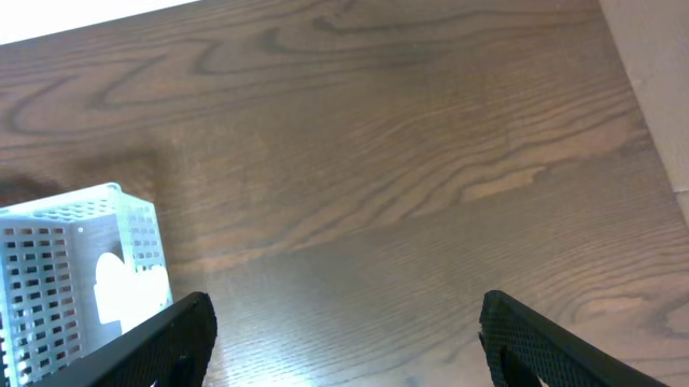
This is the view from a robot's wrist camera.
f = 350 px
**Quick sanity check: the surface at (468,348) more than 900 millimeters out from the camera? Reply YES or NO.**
NO

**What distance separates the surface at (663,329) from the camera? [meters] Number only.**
0.425

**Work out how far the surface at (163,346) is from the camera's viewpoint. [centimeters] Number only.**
7.1

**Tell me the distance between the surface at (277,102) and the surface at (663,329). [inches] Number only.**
21.9

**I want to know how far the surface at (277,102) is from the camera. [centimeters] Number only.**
44.9

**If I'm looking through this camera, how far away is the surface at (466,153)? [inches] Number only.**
17.6

